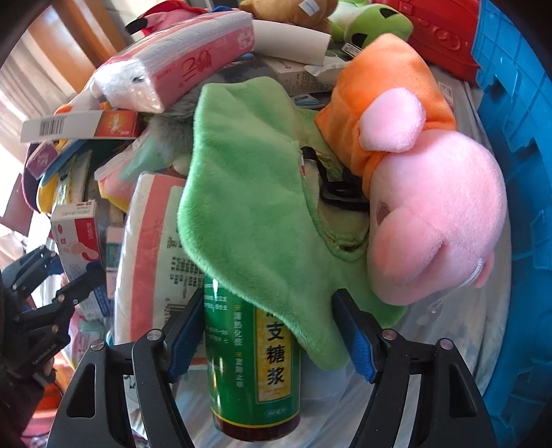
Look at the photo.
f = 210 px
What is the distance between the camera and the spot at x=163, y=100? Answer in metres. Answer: 0.113 metres.
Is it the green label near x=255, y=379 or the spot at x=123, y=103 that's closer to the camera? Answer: Going with the green label near x=255, y=379.
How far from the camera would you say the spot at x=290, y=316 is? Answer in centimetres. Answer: The camera is 8.6 centimetres from the spot at x=290, y=316.
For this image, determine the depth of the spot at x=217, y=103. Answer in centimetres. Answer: The camera is 9.3 centimetres from the spot at x=217, y=103.
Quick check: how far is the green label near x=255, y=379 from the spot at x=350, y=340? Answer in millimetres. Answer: Estimated: 48 millimetres.
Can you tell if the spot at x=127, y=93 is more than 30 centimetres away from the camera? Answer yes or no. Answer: No.
